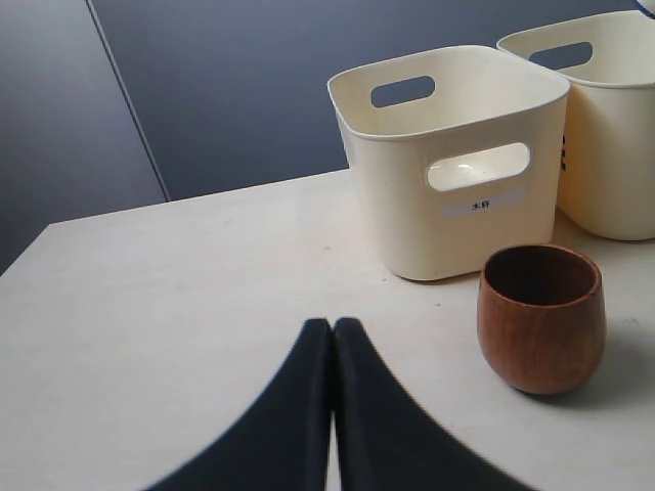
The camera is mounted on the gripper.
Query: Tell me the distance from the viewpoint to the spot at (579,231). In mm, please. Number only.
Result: 508
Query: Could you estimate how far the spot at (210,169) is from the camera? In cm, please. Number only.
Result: 112.4
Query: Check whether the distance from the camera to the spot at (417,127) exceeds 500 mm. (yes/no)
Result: Yes
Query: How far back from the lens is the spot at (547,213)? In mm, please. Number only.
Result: 458
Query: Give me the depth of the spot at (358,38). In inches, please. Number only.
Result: 39.4
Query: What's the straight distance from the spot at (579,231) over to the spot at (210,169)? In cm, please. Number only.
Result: 81.0
